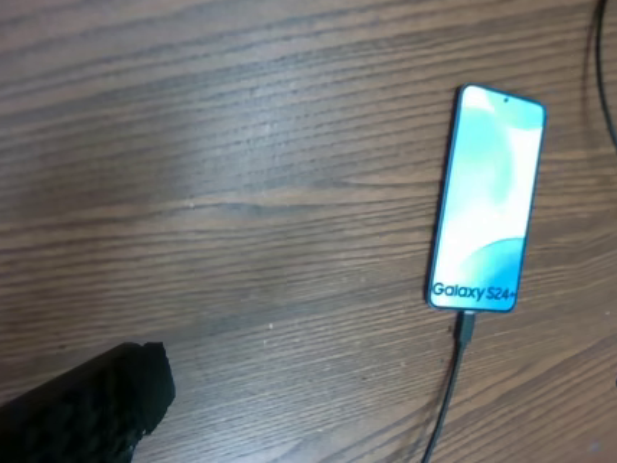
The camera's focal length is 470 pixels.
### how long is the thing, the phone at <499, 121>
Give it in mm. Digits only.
155

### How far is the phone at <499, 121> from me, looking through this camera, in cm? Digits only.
33.2

